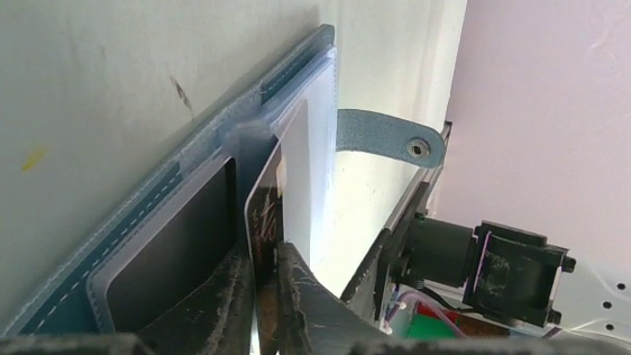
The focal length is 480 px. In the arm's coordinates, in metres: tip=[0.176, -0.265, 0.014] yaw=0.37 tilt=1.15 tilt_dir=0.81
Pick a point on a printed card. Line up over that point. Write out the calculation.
Printed card: at (268, 176)
Spot straight below the gripper: (227, 241)
Gap right in the picture ≈ -0.004 m
Gap up in the picture ≈ 0.028 m
Picture right, in the arm's axes = (cos(yaw), sin(yaw)) = (cos(0.37), sin(0.37)) = (0.932, 0.362)
Picture up, in the arm's axes = (-sin(yaw), cos(yaw)) = (-0.362, 0.932)
Move = gap right × picture right + gap up × picture up = -0.004 × (0.932, 0.362) + 0.028 × (-0.362, 0.932) = (-0.014, 0.025) m
New position = tip + move = (0.176, -0.265) + (-0.014, 0.025) = (0.162, -0.240) m
Length of the move = √((-0.014)² + 0.025²) = 0.029 m
Already lined up (within 0.02 m)? 0.029 ≥ 0.02, so no
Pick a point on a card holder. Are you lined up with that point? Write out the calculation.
Card holder: at (158, 187)
Spot straight below the gripper: (227, 241)
Gap right in the picture ≈ -0.032 m
Gap up in the picture ≈ 0.035 m
Picture right, in the arm's axes = (cos(yaw), sin(yaw)) = (cos(0.37), sin(0.37)) = (0.932, 0.362)
Picture up, in the arm's axes = (-sin(yaw), cos(yaw)) = (-0.362, 0.932)
Move = gap right × picture right + gap up × picture up = -0.032 × (0.932, 0.362) + 0.035 × (-0.362, 0.932) = (-0.042, 0.021) m
New position = tip + move = (0.176, -0.265) + (-0.042, 0.021) = (0.134, -0.244) m
Length of the move = √((-0.042)² + 0.021²) = 0.047 m
Lined up (within 0.02 m)? 0.047 ≥ 0.02, so no
